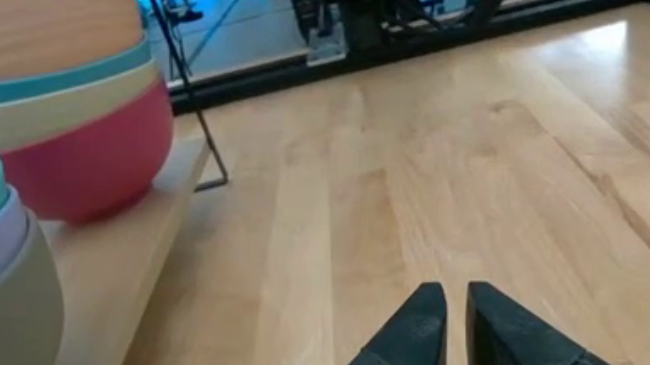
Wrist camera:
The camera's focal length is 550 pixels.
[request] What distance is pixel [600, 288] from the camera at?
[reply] 26.8 centimetres
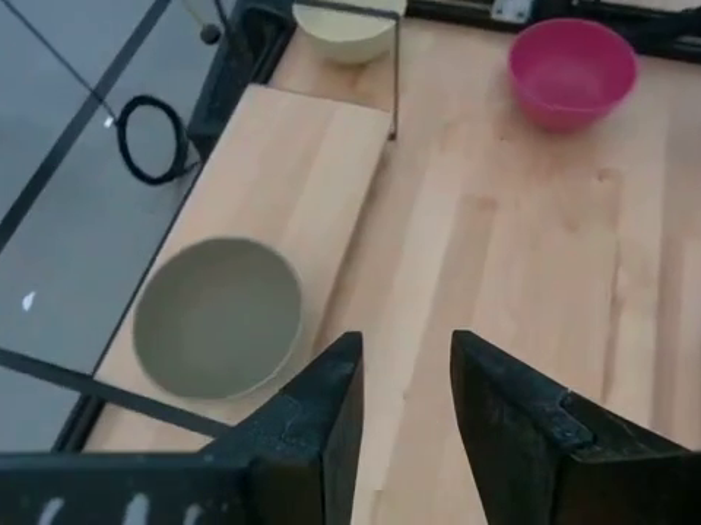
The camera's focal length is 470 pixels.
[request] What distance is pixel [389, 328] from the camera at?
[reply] 50.6 centimetres
